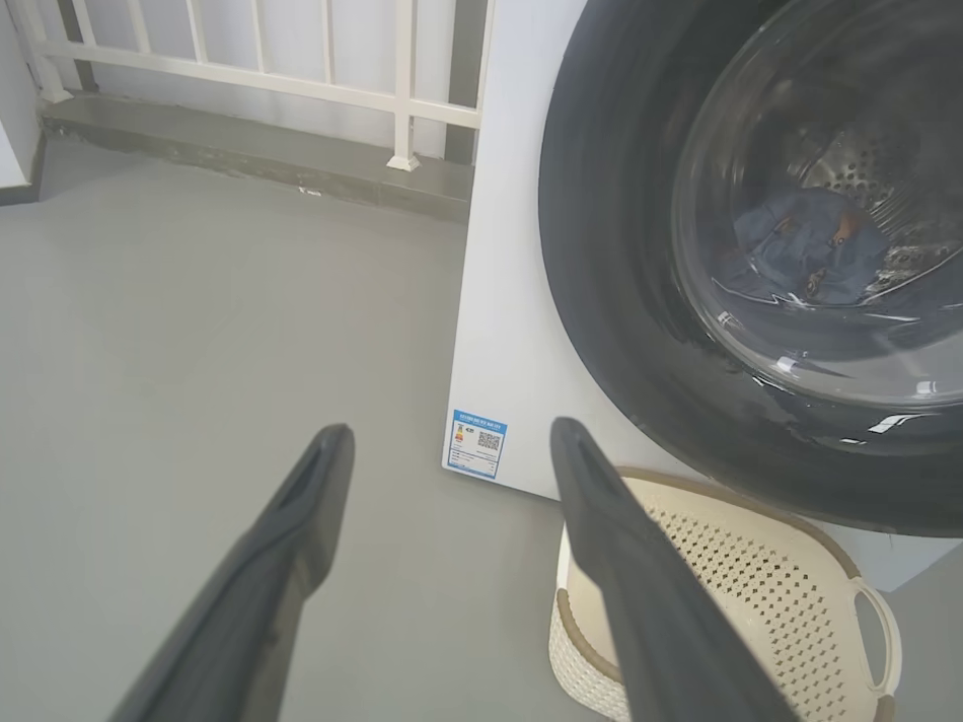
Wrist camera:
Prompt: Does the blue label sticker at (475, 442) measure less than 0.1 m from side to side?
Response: yes

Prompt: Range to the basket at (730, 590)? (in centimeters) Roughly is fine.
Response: 53 cm

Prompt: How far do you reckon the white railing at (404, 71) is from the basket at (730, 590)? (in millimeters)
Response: 1031 mm

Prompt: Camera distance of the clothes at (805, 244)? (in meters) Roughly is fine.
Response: 0.47 m

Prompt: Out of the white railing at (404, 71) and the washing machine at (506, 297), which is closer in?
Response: the washing machine

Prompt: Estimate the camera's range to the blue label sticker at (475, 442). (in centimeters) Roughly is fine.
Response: 58 cm

